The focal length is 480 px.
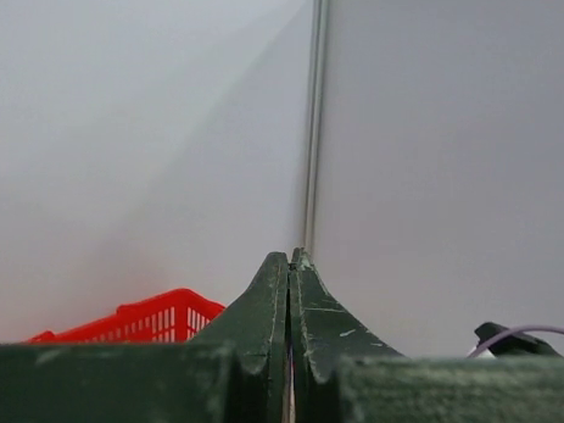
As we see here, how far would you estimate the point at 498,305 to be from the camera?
1.003m

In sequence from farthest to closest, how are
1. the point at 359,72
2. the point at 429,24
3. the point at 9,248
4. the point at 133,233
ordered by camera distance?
the point at 359,72, the point at 429,24, the point at 133,233, the point at 9,248

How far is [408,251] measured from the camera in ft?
3.710

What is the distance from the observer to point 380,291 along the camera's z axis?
120.3 centimetres

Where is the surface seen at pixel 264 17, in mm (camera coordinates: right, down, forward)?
(-38, -438, 1066)

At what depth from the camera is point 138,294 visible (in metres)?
0.993

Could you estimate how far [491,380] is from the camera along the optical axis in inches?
1.28

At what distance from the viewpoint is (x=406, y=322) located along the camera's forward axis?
1166mm

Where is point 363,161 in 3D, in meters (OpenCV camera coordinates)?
(0.203, -0.124, 1.178)

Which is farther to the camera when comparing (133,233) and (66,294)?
(133,233)

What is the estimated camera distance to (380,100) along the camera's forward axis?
111.9 cm

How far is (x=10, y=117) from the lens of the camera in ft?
2.433

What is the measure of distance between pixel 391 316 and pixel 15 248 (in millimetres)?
848

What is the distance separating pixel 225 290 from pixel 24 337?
1.507 ft

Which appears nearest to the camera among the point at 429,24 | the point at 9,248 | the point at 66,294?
the point at 9,248

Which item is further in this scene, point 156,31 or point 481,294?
point 481,294

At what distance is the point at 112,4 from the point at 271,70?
1.328 ft

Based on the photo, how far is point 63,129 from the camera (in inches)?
31.68

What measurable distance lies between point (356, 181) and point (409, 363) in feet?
3.894

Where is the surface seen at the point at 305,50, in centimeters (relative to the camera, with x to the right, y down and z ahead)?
(5.8, -40.3, 118.4)

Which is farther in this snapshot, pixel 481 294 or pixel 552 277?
pixel 481 294

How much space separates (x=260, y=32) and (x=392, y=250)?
1.968 feet

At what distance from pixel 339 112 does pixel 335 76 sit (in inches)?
3.65
